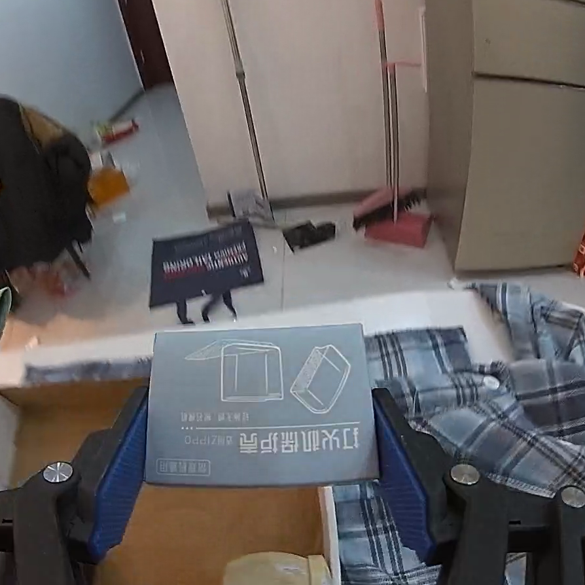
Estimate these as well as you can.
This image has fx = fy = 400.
Q1. Of the right or left border of the picture, which does the open cardboard box at [187, 567] sit away from?
[a] left
[b] right
A1. [b]

Q2. As a diptych made by cutting this image in two, which panel shows the part of the open cardboard box at [187, 567], right or left?
[a] left
[b] right
A2. [a]

